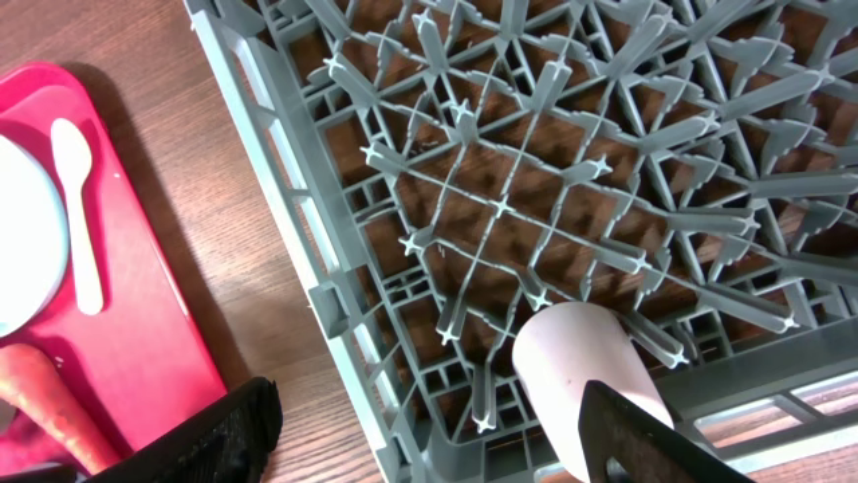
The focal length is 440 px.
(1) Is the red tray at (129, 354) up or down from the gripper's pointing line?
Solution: down
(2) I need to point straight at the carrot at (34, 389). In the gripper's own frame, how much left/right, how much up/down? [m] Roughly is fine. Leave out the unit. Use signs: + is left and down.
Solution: (0.32, 0.19)
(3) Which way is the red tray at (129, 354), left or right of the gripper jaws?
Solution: left
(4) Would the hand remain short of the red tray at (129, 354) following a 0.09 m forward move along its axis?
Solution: yep
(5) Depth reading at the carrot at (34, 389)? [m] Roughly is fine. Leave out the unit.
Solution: 0.35
